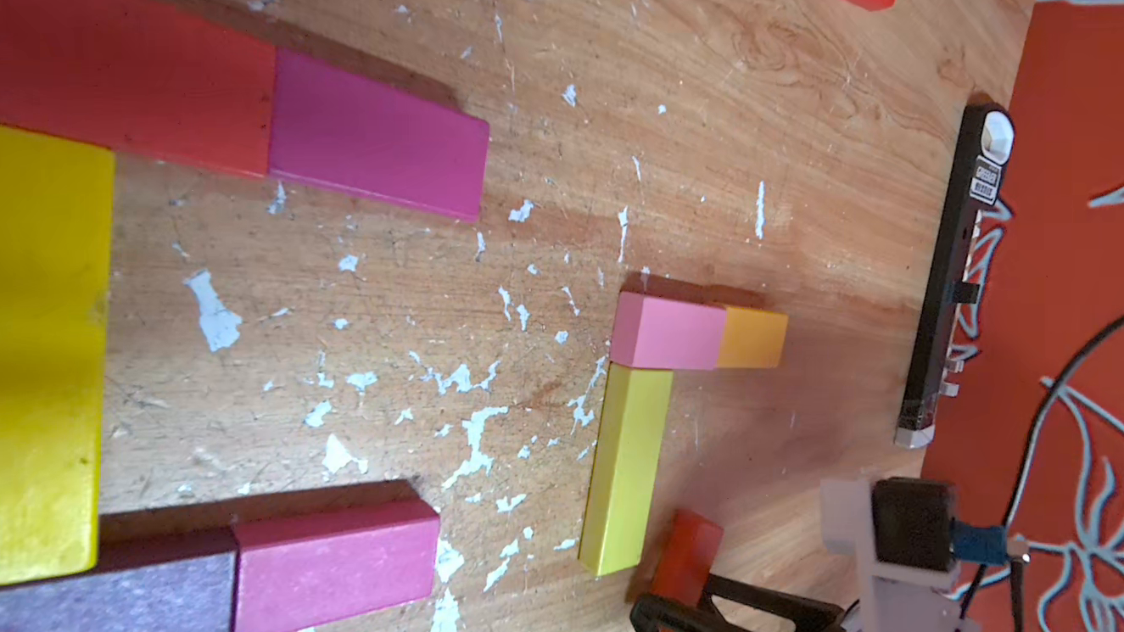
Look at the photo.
The estimate for the length of the pink block at (327, 567) is six centimetres.
The physical width of the pink block at (327, 567) comes out to three centimetres.
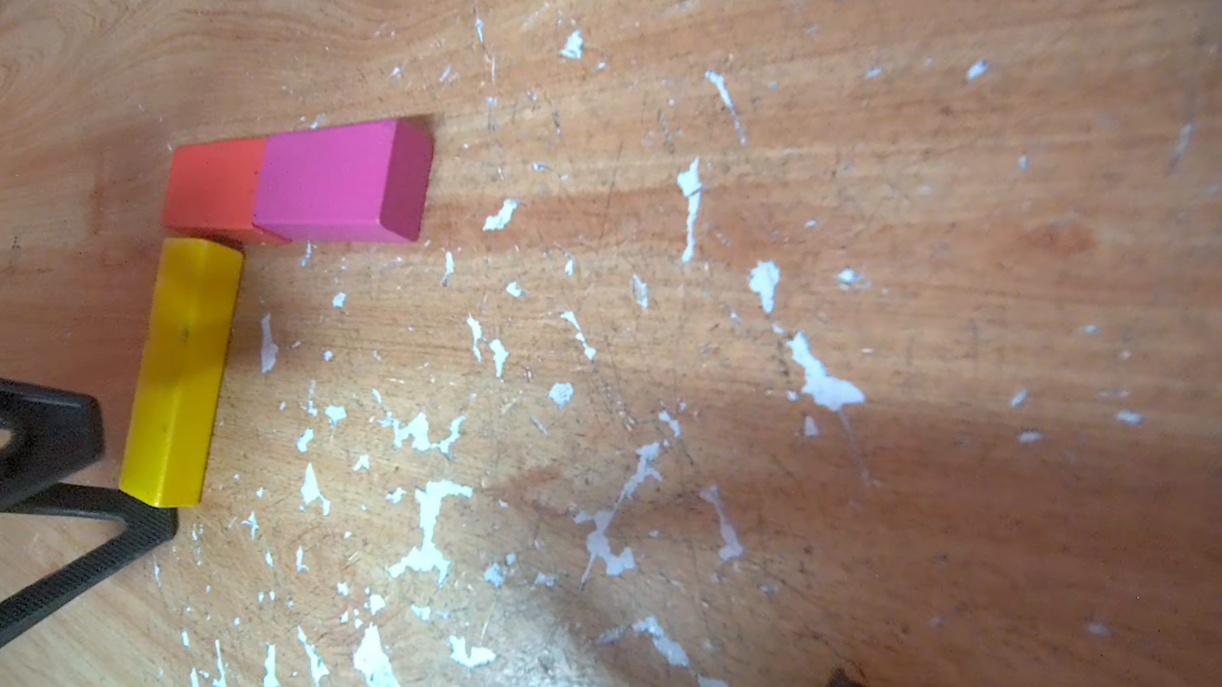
The physical width of the long yellow block at (188, 315) comes out to three centimetres.
